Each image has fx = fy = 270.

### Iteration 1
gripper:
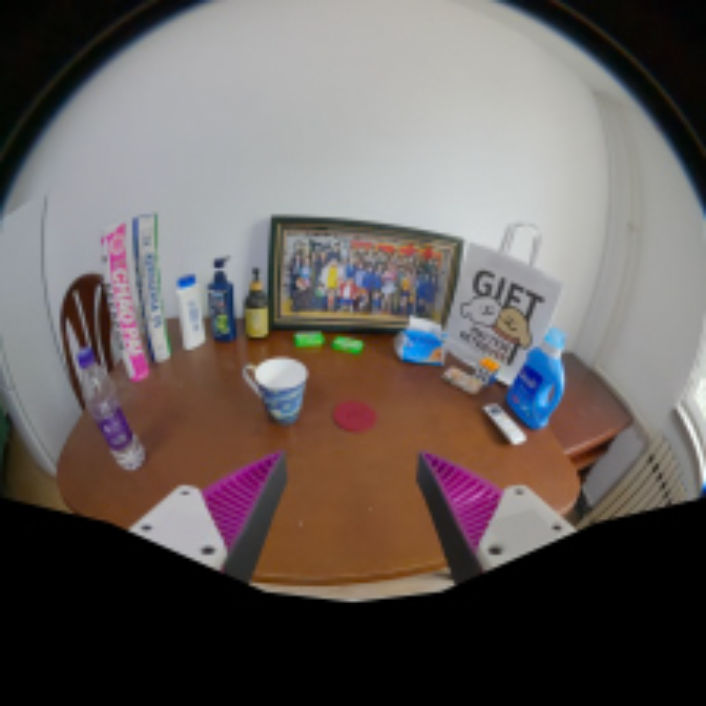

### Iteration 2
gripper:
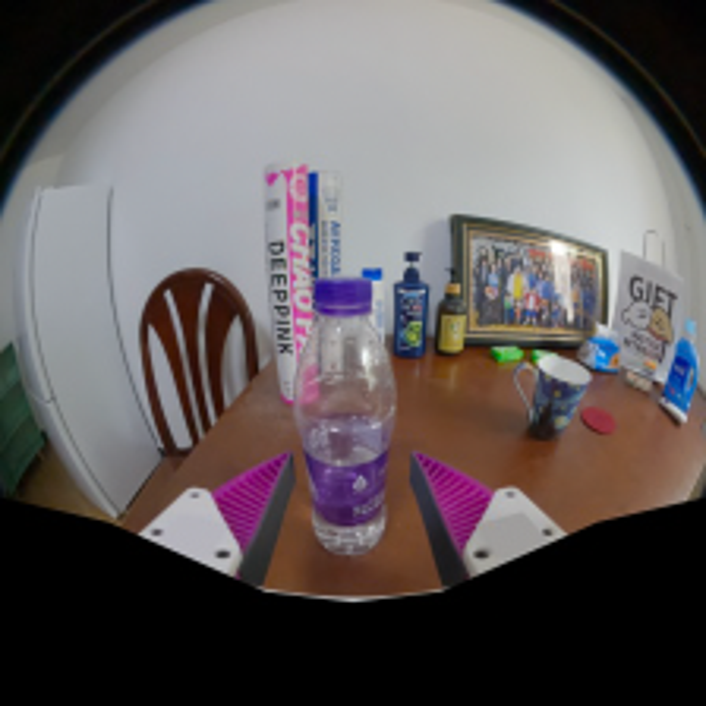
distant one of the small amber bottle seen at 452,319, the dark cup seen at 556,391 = small amber bottle
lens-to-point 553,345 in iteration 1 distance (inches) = 20.0
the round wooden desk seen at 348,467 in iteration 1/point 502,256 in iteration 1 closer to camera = round wooden desk seen at 348,467 in iteration 1
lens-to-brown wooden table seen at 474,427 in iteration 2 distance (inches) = 14.9
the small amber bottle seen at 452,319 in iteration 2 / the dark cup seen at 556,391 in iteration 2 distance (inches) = 13.2
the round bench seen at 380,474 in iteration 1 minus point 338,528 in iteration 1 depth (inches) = 3.7
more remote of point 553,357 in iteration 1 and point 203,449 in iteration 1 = point 553,357 in iteration 1
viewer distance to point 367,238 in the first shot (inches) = 30.7
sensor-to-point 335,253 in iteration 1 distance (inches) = 30.7
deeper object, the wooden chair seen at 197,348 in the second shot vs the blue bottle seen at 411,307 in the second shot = wooden chair
